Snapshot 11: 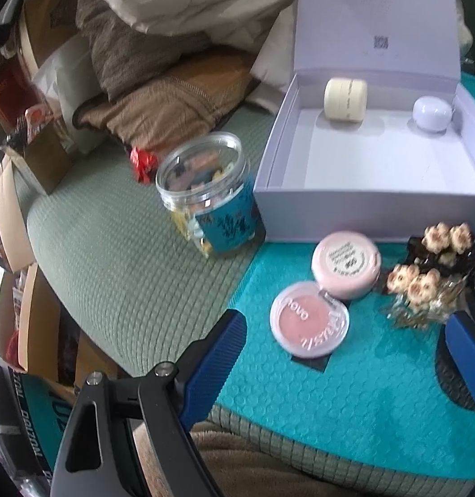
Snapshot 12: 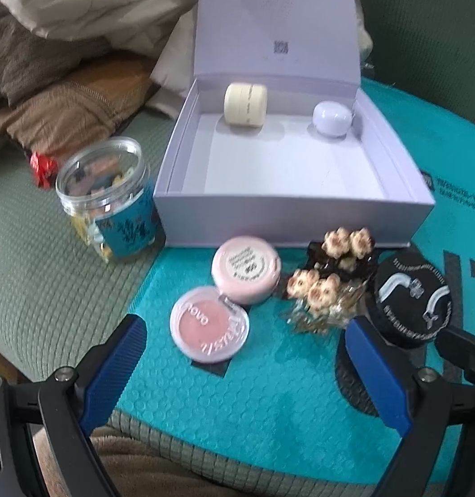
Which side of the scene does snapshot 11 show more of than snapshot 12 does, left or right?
Left
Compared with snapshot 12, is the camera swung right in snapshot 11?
No
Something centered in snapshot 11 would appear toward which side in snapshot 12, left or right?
Left
